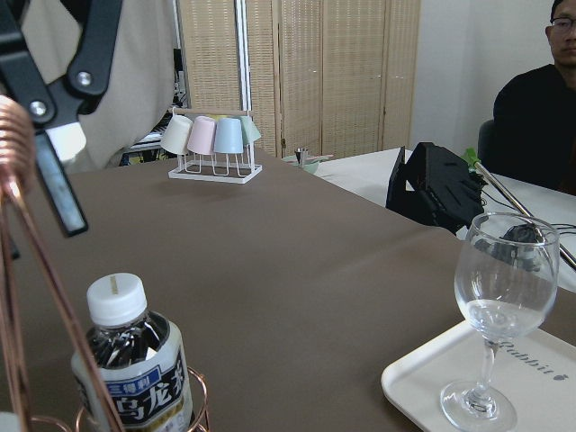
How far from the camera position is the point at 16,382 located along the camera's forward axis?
0.124 metres

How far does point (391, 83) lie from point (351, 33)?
0.420 meters

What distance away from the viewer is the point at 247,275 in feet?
2.148

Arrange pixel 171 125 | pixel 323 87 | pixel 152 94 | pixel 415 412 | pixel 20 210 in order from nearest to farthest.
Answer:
pixel 20 210, pixel 415 412, pixel 171 125, pixel 152 94, pixel 323 87

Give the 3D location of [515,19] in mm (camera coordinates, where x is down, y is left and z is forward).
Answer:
(-1176, -1360, 2493)

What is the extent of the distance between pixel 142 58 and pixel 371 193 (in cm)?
115.2

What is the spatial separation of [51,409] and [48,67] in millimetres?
1522

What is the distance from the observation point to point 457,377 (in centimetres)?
44.8

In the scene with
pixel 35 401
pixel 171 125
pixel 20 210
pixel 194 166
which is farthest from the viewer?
pixel 194 166

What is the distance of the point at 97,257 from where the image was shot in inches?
28.64

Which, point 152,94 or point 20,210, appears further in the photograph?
point 152,94

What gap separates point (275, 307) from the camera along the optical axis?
1.894ft

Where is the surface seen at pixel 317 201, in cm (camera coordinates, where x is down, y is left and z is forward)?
(-3.1, -6.4, 94.8)

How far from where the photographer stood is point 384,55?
233.2cm

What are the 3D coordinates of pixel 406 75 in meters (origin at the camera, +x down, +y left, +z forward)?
(-0.848, -0.711, 2.527)

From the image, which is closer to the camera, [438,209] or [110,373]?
[110,373]

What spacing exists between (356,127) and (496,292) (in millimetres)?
2159

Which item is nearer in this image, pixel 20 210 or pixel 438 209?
pixel 20 210

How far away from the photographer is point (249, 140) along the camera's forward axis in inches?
43.75

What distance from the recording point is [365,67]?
90.49 inches

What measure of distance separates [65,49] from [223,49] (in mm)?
618

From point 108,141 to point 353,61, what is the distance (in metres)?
1.315

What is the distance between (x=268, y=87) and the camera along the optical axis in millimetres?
1851
